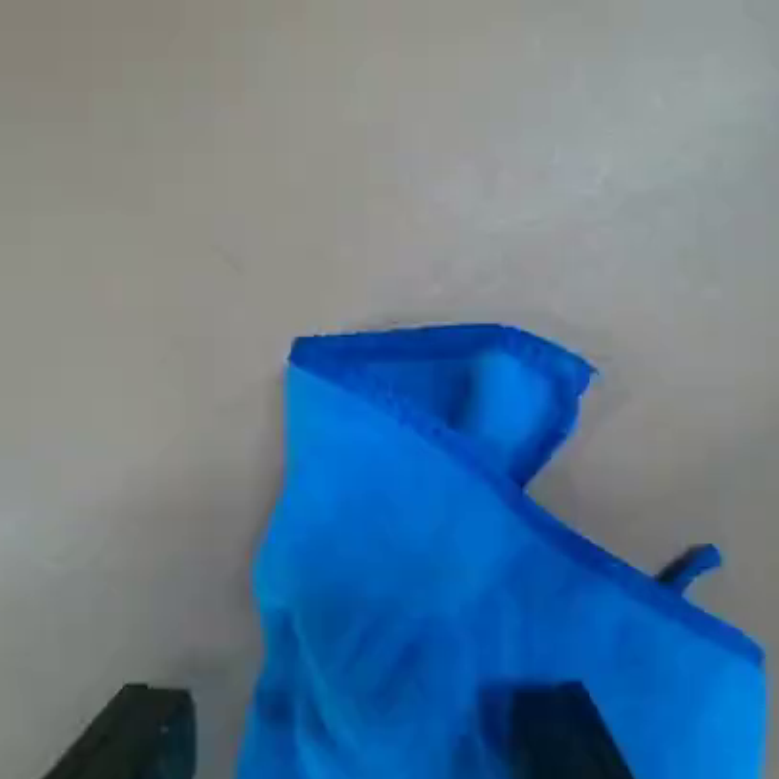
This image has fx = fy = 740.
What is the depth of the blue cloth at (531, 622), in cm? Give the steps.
Physical size ≈ 10.4 cm
Endpoints: (261, 622), (722, 622)
Size in pixels = 722 - 261 = 461 px
Depth = focal length × physical size / size in pixels = 740 × 10.4 / 461 = 16.7 cm
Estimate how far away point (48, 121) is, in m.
0.189
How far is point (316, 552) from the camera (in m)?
0.159
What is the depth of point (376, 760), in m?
0.154
